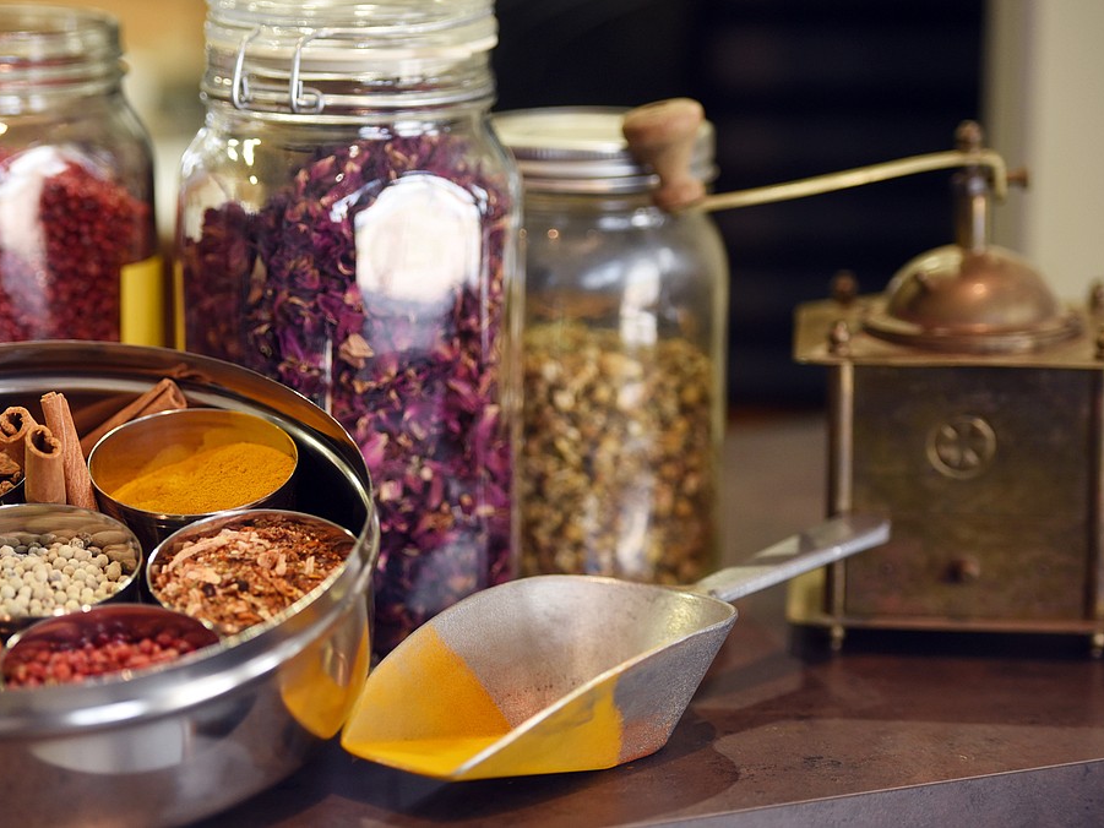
Is the grinder domed lid near (972, 287)'s width under 12 cm? (Y/N)
Answer: Y
What's the depth to the grinder domed lid near (972, 287)? Round it. Reply in plain English.
Answer: Its depth is about 85 cm.
Report the depth value at the metal scoop near (566, 666). Round it. Reply in plain English.
Answer: I'd say 79 cm.
